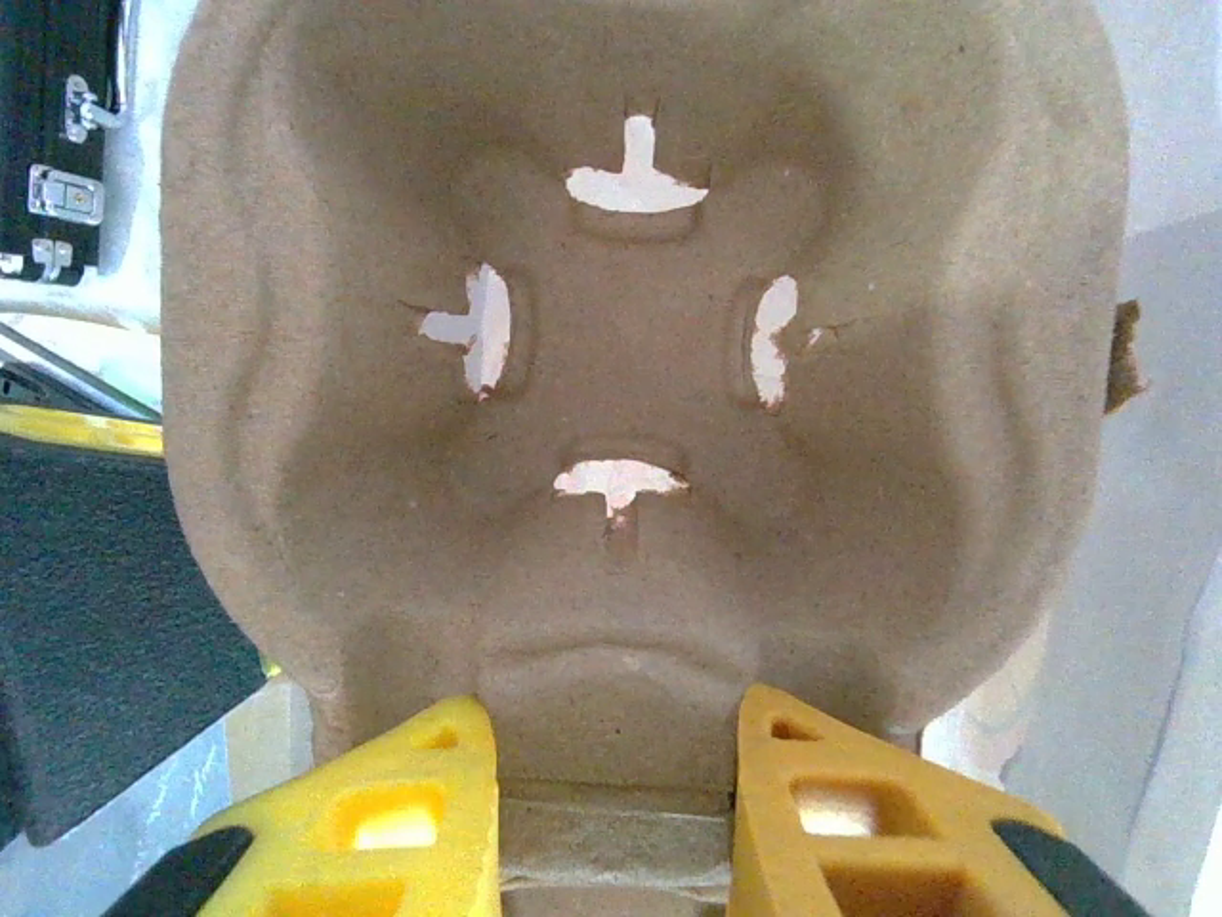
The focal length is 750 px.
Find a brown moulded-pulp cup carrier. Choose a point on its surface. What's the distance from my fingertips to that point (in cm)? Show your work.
Where the fingertips would meet: pixel (614, 744), depth ≈ 9.3 cm
Brown moulded-pulp cup carrier: pixel (629, 323), depth ≈ 12.7 cm
Ahead = object depth - fingertip depth = 12.7 - 9.3 = 3.4 cm
Right of the fingertips ≈ 0.3 cm
Down from the fingertips ≈ -5.8 cm
Total distance = sqrt(ahead^2 + right^2 + down^2) = sqrt(3.4^2 + 0.3^2 + (-5.8)^2) = 6.7 cm
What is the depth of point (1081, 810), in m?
0.33
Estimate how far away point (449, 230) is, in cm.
11.5
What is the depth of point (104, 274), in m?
0.48
